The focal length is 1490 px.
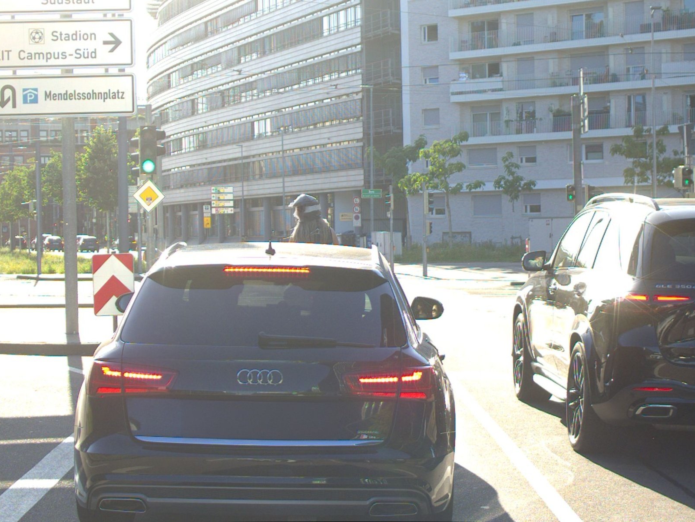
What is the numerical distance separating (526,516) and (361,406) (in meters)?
1.91

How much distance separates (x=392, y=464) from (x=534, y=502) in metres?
2.20

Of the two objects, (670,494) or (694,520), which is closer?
(694,520)

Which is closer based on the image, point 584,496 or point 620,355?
point 584,496

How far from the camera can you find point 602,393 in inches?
388

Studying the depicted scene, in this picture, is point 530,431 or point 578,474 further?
point 530,431

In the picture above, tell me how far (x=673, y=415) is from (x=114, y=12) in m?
12.0

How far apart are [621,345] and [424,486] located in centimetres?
331

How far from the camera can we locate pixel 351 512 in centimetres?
649

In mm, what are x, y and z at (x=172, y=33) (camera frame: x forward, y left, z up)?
(19253, 2266, 2925)

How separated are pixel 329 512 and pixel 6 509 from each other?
8.09ft

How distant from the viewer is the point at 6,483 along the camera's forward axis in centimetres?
898

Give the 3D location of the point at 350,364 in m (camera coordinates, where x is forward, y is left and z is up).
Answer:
(6.54, -0.01, -0.45)

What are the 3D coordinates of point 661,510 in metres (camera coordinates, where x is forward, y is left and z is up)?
(8.30, -1.75, -1.38)

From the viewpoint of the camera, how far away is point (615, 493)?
28.9 feet

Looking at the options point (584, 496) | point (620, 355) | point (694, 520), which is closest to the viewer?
point (694, 520)

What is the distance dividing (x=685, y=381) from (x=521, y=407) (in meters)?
3.64

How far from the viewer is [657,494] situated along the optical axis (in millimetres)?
8840

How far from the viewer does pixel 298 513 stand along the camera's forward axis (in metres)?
6.48

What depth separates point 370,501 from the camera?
6.46 m

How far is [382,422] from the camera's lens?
258 inches

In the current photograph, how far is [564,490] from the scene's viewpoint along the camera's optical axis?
8.97 metres

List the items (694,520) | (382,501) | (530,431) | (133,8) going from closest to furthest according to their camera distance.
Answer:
(382,501), (694,520), (530,431), (133,8)
